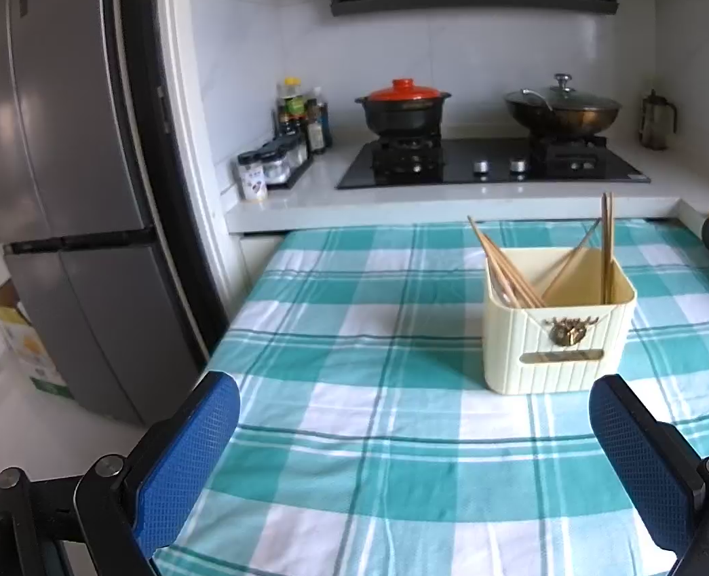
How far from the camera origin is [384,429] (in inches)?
17.32

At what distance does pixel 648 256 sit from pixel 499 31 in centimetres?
86.8

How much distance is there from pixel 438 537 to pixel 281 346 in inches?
13.51

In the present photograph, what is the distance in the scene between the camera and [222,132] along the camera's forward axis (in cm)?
87.7

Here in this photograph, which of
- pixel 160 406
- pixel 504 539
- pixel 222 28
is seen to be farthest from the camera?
pixel 160 406

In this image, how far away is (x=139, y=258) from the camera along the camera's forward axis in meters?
0.948

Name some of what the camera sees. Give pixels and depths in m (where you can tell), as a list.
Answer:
- orange-lidded pot (404, 110): 0.944 m
- black hob (494, 161)
- grey fridge (49, 126)
- lidded wok (562, 106): 0.809 m
- cream ribbed utensil holder (558, 334): 0.386 m
- teal checked tablecloth (402, 459): 0.402 m

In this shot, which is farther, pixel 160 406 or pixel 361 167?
pixel 160 406

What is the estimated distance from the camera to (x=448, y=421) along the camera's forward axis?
0.434 meters

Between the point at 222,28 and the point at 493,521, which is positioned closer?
the point at 493,521

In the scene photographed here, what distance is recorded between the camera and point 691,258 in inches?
23.37

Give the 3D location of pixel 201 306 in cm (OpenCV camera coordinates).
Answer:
(-37.8, 4.9, 98.5)

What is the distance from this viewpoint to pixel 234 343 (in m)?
0.603

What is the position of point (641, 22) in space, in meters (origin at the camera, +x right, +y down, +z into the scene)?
(0.907, -0.862, 0.917)

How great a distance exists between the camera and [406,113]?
95.1 centimetres

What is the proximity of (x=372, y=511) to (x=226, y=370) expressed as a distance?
0.948 ft

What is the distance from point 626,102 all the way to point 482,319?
108.7 cm

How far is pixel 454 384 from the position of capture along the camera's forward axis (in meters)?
0.478
